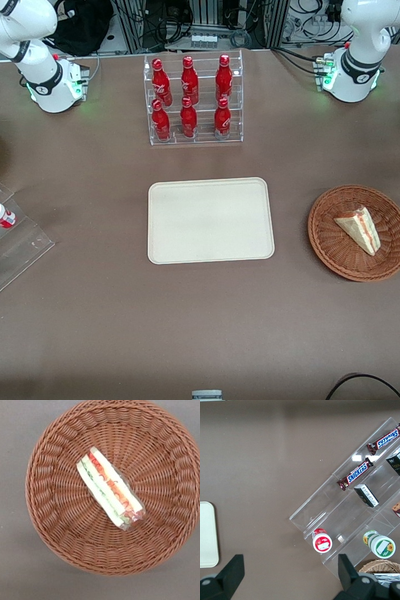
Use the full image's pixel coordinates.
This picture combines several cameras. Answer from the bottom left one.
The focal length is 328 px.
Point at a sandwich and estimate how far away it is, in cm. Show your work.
Location: (110, 489)
Opposite edges: (95, 498), (122, 478)
Size in the image = √((122 − 95)² + (498 − 478)²) = 34 px
Actual size ≈ 5.1 cm
Depth = focal length × actual size ÷ size in the image = 328 × 5.1 ÷ 34 = 49.2 cm
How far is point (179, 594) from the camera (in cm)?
62.2
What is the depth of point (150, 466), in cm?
56.0
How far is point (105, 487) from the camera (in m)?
0.50
